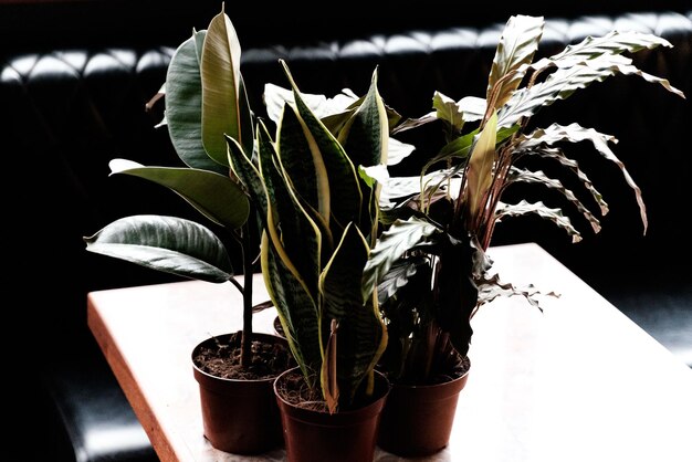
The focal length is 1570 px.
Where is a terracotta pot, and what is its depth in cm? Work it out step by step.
Pixel: (239, 407)
Endpoints: (216, 337), (254, 453)
Size in pixels = sqrt((254 - 216)^2 + (453 - 337)^2) = 122 px
Real size: about 14.3 cm
Distance from the camera = focal length * real size / size in pixels = 1570 * 14.3 / 122 = 184.0 cm
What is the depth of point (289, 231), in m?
1.721
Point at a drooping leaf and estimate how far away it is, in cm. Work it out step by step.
Pixel: (568, 86)
Endpoints: (500, 111), (668, 82)
Size in pixels = sqrt((668 - 500)^2 + (111 - 82)^2) = 170 px
Real size: about 18.7 cm
Distance from the camera = focal length * real size / size in pixels = 1570 * 18.7 / 170 = 172.7 cm
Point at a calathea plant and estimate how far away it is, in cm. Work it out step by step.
Pixel: (475, 185)
Endpoints: (383, 360), (611, 32)
Size in pixels = sqrt((611 - 383)^2 + (360 - 32)^2) = 399 px
Real size: about 45.0 cm
Distance from the camera = focal length * real size / size in pixels = 1570 * 45.0 / 399 = 177.1 cm
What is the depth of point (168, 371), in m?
2.090
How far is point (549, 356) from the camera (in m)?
2.192
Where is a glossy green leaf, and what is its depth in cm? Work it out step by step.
Pixel: (220, 87)
Endpoints: (219, 163), (221, 11)
Size in pixels = sqrt((221 - 219)^2 + (163 - 11)^2) = 152 px
Real size: about 17.1 cm
Distance from the camera = focal length * real size / size in pixels = 1570 * 17.1 / 152 = 176.6 cm
